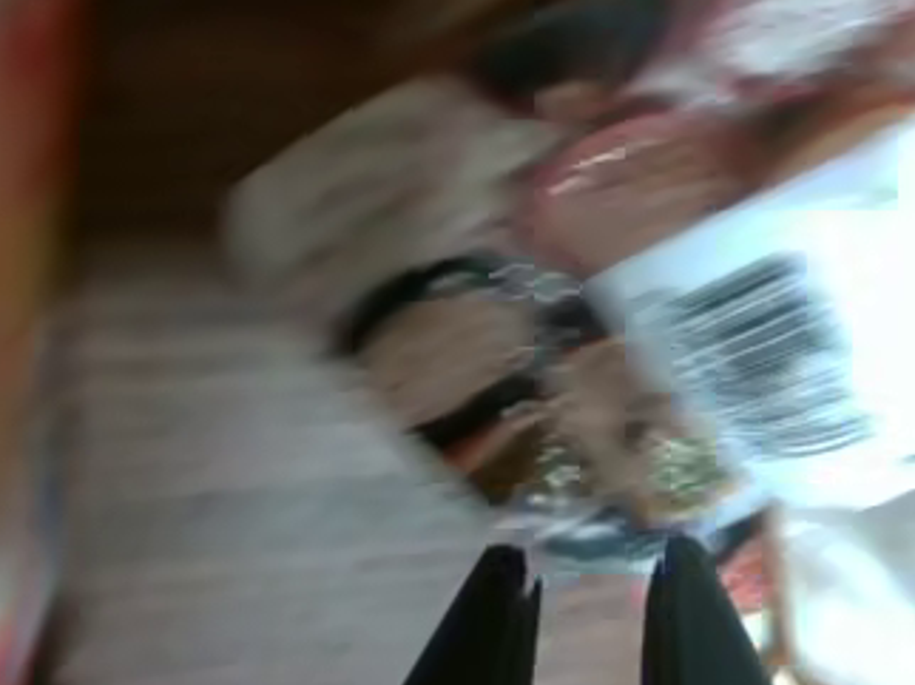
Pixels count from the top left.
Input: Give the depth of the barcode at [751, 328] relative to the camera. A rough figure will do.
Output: 8 cm
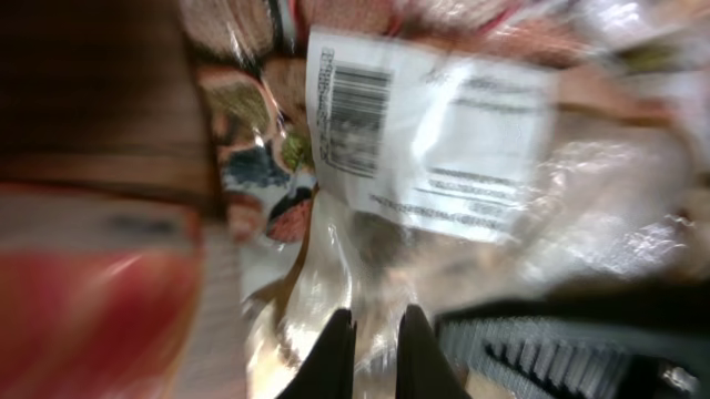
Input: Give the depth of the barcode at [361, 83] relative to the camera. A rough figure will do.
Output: 9 cm
